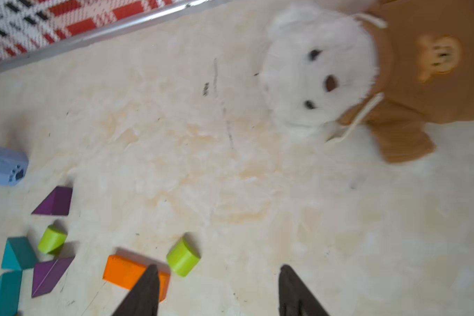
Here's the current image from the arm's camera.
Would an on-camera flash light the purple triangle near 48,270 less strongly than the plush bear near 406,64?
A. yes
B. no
A
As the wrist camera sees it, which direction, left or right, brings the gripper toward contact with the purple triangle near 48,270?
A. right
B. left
B
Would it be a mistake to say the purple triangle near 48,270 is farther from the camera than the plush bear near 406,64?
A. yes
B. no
B
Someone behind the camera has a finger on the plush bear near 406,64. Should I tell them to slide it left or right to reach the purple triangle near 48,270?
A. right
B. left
B
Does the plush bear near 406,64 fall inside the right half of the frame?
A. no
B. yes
B
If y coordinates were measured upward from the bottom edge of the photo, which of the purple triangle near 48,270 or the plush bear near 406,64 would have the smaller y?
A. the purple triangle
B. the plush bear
A
